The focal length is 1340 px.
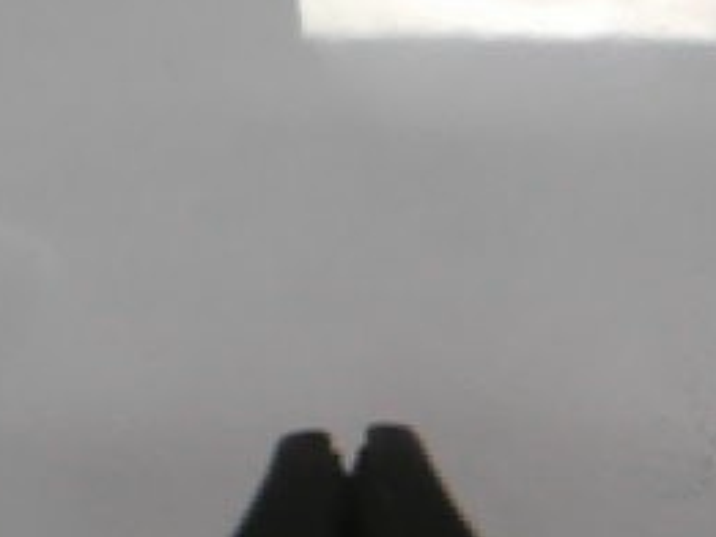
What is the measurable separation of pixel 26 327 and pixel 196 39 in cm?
7.0

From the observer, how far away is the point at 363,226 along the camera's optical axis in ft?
0.911

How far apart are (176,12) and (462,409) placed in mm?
103

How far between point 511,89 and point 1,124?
4.26 inches

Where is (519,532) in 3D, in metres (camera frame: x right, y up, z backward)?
(0.032, -0.051, -0.268)

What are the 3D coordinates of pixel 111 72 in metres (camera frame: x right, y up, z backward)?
(-0.053, 0.042, -0.284)

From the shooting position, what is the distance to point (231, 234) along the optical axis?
0.278 m

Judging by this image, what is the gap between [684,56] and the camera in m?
0.279

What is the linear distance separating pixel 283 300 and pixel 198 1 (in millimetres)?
67

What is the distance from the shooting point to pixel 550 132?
0.915ft

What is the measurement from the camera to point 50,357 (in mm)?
277

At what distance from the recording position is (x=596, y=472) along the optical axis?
0.882 ft

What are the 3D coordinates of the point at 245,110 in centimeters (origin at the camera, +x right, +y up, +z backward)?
(-2.4, 3.3, -28.1)

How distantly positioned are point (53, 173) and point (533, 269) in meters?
0.102

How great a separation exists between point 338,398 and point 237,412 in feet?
0.068

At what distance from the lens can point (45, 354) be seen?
0.277 m

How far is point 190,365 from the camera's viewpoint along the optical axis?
275 mm

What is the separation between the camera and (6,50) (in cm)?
28.6
